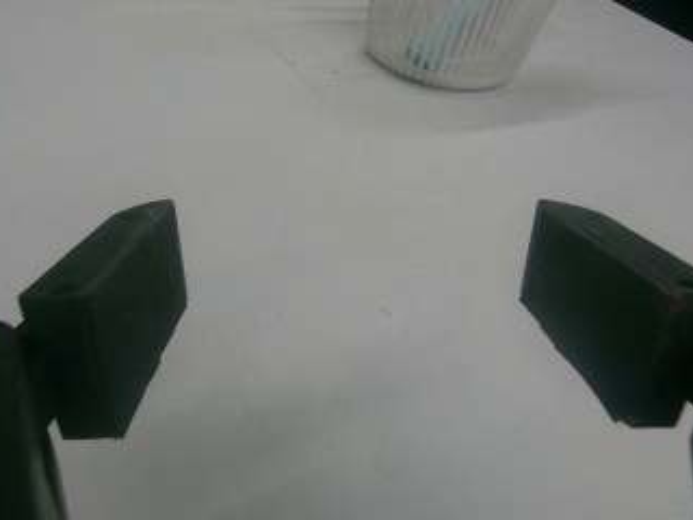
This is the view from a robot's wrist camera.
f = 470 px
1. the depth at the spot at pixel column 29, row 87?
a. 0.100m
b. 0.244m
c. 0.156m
b
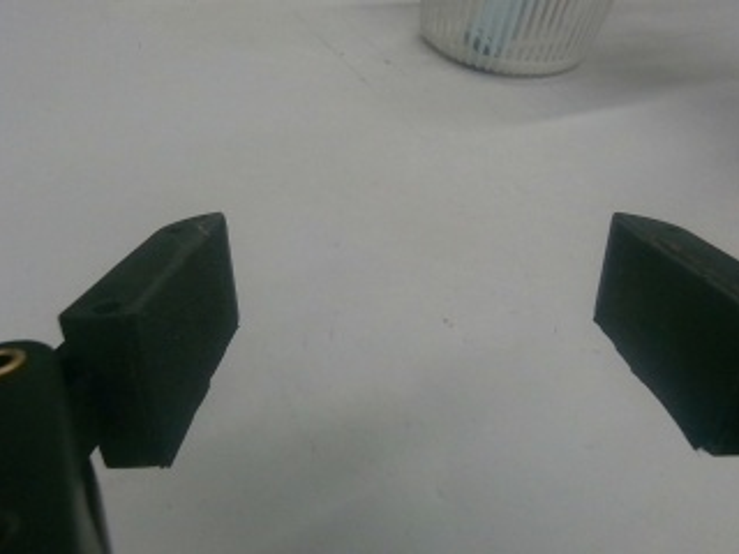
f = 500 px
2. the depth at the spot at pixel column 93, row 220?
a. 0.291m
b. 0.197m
b
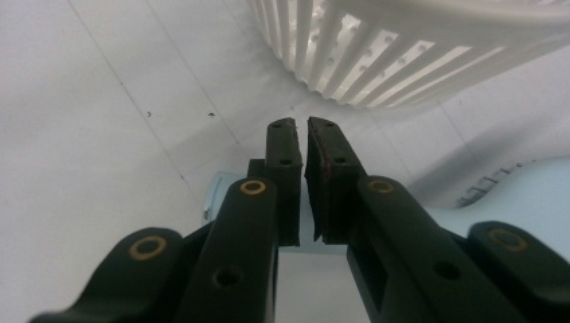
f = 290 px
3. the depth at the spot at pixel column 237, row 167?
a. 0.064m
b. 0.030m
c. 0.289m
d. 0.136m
d
